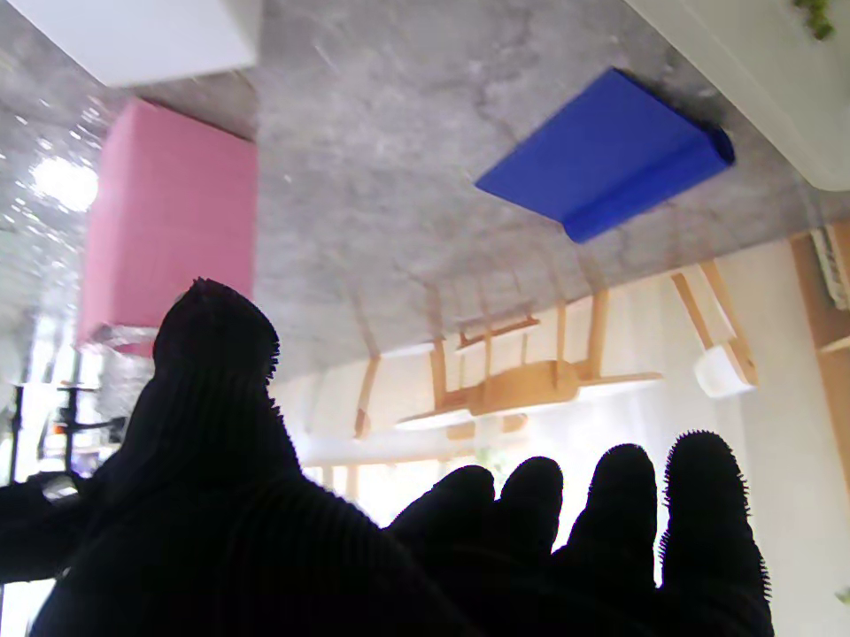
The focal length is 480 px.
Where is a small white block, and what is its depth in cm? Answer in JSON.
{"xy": [137, 36], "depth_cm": 14.8}
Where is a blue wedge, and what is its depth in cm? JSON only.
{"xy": [614, 154], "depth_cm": 27.5}
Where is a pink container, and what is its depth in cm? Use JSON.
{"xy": [173, 212], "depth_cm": 21.1}
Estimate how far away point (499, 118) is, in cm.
24.9
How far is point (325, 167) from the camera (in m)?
0.277
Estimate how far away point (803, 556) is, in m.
0.354
